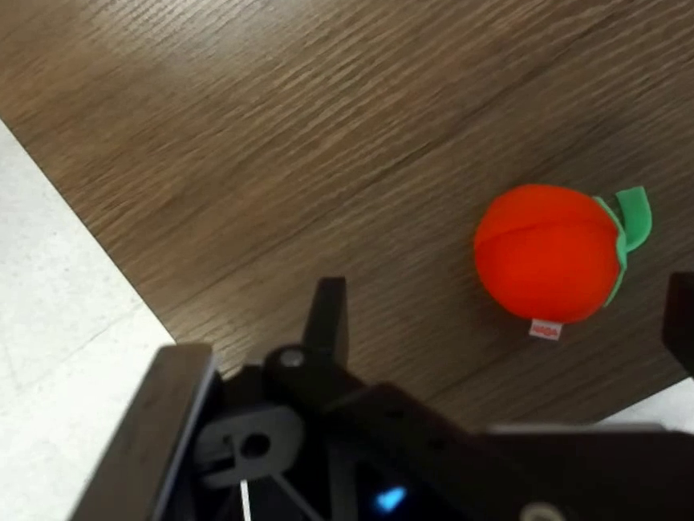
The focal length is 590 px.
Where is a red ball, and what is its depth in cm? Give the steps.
Location: (548, 251)
Edges: (473, 251), (626, 256)
Size in the image = √((626 − 473)² + (256 − 251)²) = 153 px
True size ≈ 5.6 cm
Depth = focal length × true size ÷ size in the image = 590 × 5.6 ÷ 153 = 21.6 cm
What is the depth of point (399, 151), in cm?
24.2
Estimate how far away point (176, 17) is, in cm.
23.2
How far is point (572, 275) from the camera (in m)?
0.209
